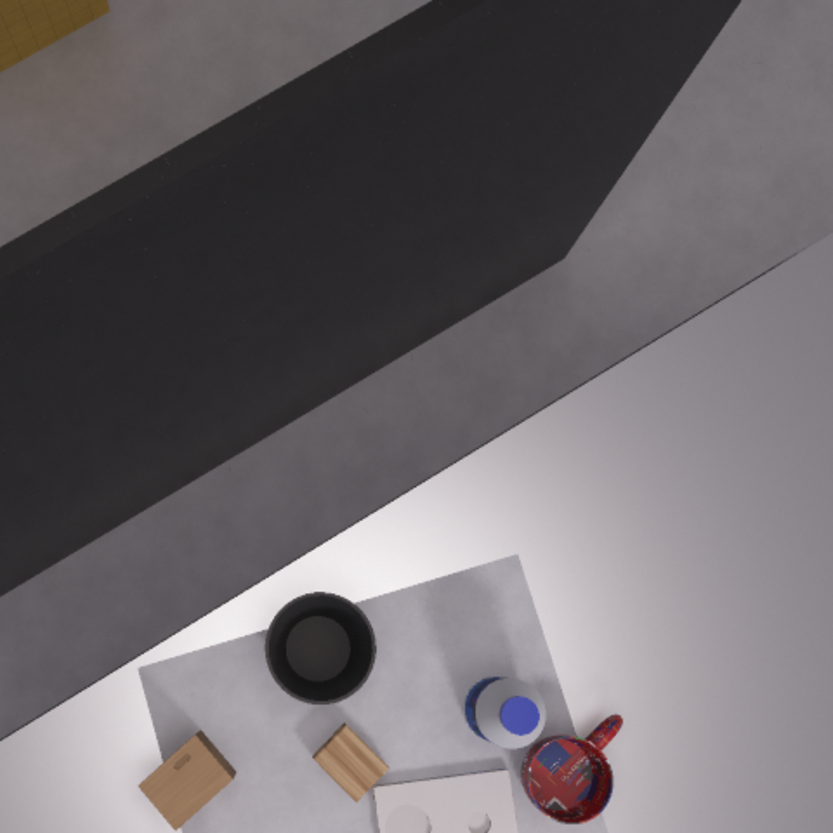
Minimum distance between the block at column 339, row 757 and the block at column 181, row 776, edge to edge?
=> 0.068 meters
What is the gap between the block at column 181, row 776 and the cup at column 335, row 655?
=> 0.084 meters
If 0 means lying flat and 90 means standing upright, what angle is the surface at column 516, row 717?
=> 0 degrees
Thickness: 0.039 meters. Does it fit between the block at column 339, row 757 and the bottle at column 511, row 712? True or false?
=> True
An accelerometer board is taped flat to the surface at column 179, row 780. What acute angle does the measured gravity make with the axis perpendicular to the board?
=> 0 degrees
